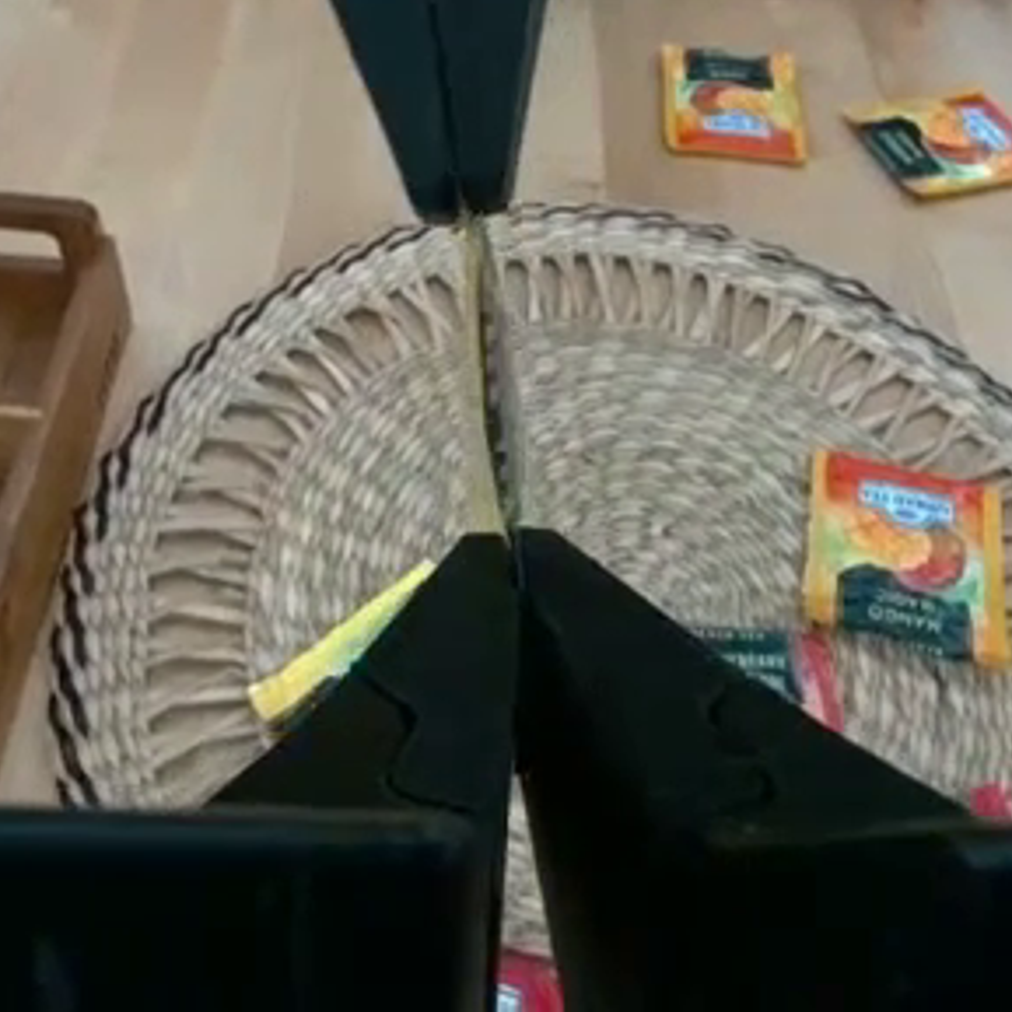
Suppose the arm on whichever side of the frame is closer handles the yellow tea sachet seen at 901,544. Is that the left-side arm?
no
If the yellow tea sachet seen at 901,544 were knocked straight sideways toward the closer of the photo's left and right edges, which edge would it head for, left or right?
right
